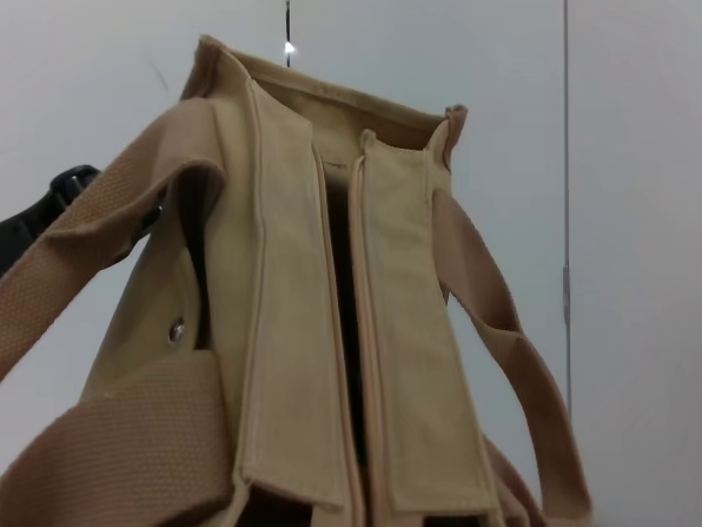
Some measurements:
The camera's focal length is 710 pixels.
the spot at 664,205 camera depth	63.6 cm
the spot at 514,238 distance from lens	69.5 cm
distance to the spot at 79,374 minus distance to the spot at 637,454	14.0 cm
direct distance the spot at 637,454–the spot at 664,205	22.2 cm
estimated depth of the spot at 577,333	68.0 cm
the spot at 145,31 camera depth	77.4 cm
